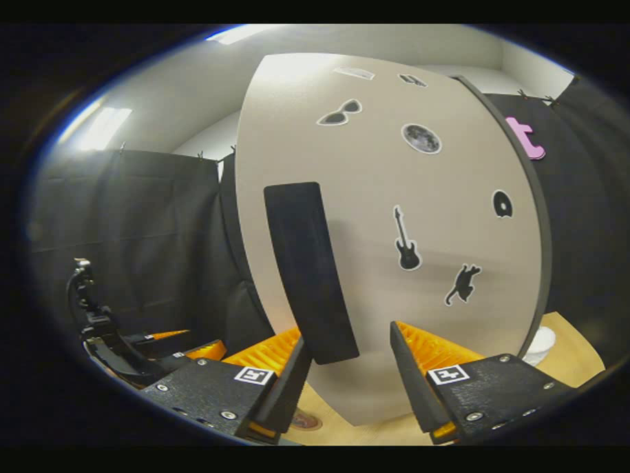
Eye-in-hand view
What's the depth of the spot at pixel <207, 240> in this frame? Use a full sentence. The camera sees the spot at pixel <207, 240> at a depth of 115.4 centimeters.
Guess how far the spot at pixel <217, 318> is from the lens. Use a full sentence. The distance from the camera to the spot at pixel <217, 318> comes out to 119.8 centimeters.
camera distance: the spot at pixel <511, 109> less than the spot at pixel <224, 202>? Yes or no? yes
